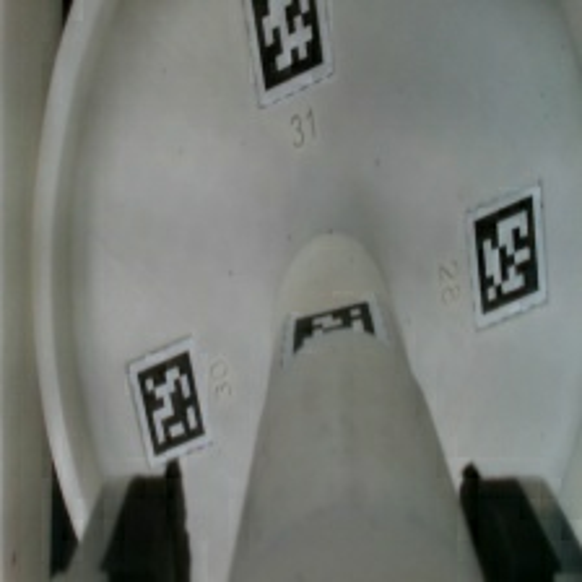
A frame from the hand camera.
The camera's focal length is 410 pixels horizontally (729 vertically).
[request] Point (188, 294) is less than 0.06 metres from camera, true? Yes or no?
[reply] no
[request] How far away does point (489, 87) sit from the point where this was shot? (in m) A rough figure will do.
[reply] about 0.14 metres
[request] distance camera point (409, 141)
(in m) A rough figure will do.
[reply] about 0.14 metres
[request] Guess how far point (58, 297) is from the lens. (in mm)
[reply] about 144 millimetres
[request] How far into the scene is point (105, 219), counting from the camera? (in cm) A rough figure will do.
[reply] about 15 centimetres
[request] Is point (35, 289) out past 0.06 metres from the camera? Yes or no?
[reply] yes
